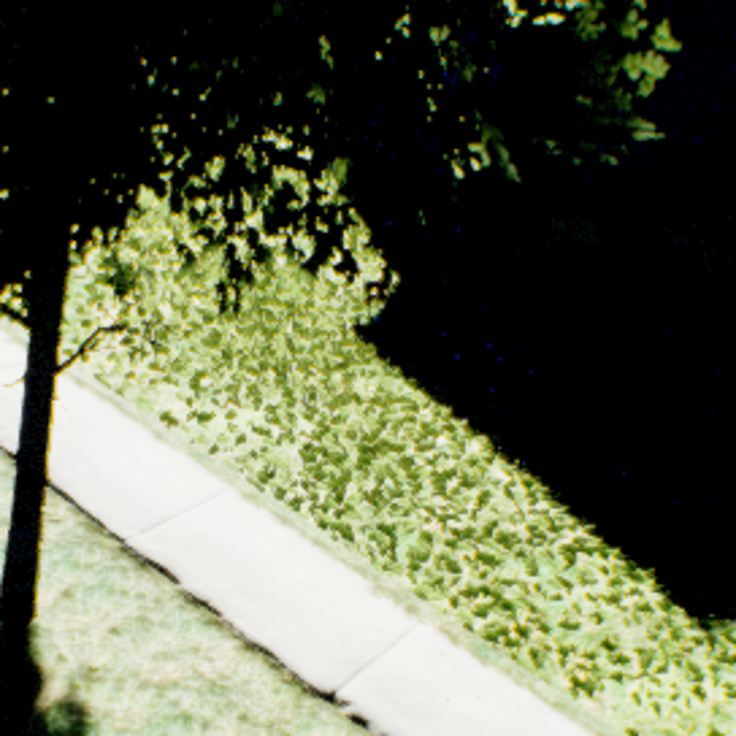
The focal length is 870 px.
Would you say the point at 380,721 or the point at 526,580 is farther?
the point at 526,580

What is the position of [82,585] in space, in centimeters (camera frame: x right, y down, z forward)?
(-177, 135, 506)

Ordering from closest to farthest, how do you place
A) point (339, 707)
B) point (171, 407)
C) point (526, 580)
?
point (339, 707)
point (526, 580)
point (171, 407)

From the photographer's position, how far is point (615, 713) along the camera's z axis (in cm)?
579

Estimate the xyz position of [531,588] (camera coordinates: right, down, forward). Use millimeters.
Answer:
(1277, 1777, 6833)

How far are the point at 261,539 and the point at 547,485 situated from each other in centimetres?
320

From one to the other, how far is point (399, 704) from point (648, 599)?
296cm

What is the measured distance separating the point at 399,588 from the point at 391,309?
17.0ft

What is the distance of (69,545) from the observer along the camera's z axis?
536 centimetres

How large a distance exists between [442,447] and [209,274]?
3.73 metres

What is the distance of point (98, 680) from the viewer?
4.43m

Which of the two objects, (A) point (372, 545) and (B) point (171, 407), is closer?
(A) point (372, 545)

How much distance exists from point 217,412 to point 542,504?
3.06 meters

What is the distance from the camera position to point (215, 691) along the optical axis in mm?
4646

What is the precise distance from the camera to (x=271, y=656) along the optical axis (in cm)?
506

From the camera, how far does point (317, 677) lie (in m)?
5.02

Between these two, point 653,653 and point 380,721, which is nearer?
point 380,721

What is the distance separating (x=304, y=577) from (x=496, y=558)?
6.10 ft

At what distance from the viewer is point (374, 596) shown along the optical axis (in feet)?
19.5

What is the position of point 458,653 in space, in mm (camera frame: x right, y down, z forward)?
(600, 1933, 5668)

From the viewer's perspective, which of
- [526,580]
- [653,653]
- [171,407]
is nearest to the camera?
[653,653]

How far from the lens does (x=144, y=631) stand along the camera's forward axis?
4.88 meters

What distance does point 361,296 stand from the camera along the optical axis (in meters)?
10.9
